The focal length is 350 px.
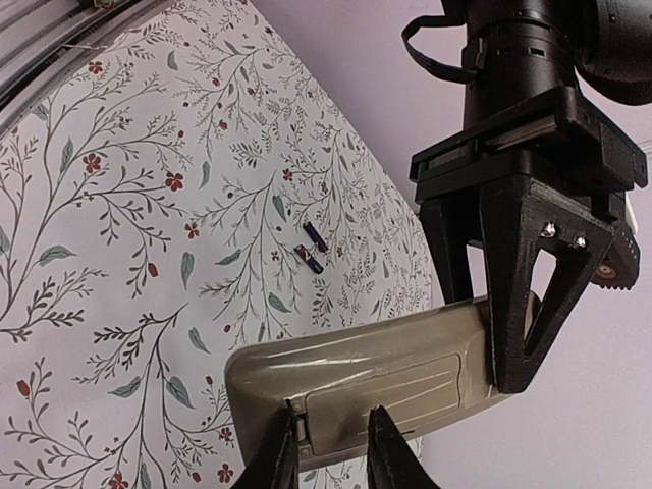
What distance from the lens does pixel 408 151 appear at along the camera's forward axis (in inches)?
27.98

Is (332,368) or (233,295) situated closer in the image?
(332,368)

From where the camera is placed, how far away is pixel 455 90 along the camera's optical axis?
57.3cm

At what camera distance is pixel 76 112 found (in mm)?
209

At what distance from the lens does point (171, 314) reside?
0.817ft

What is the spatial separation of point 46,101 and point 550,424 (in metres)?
0.756

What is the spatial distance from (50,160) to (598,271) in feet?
1.193

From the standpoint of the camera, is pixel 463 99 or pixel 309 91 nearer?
pixel 309 91

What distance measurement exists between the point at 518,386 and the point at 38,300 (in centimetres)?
26.4

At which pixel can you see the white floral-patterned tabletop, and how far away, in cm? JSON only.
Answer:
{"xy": [123, 234], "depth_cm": 23.0}

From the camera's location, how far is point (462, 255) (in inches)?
5.58

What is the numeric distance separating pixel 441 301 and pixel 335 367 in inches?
26.51

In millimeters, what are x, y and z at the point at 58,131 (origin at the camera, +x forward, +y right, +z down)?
(195, -199, -82)

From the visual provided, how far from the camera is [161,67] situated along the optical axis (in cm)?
28.7

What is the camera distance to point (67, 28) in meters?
0.203

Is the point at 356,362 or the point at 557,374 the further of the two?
the point at 557,374

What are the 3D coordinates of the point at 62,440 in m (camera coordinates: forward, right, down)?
(0.150, -0.168, 0.126)

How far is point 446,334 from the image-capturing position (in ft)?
0.365
